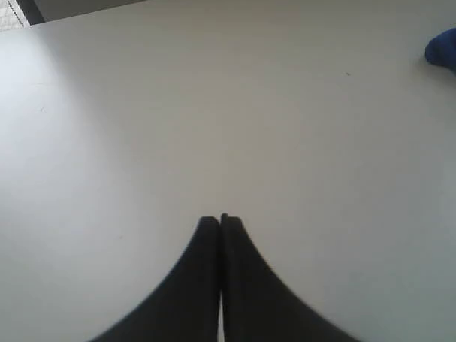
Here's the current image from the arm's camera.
(1) Specify the displacement of the fingertips to the towel at pixel (443, 50), resolved along the gripper's left-right, up-down and forward-back axes. Report lengths in cm.
Solution: Right by 21.2 cm; up by 3.2 cm; forward by 25.6 cm.
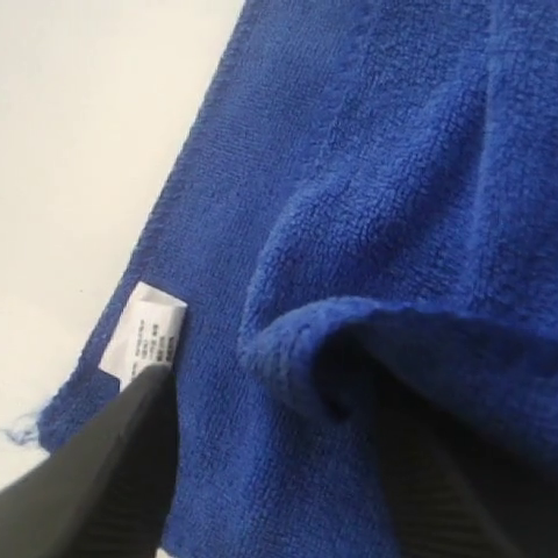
(2) Specify the displacement of the fingertips to the towel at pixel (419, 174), resolved along the gripper's left-right, up-down and forward-back axes. Report lengths in cm.
Solution: Right by 3.0 cm; up by 4.6 cm; forward by 1.5 cm.
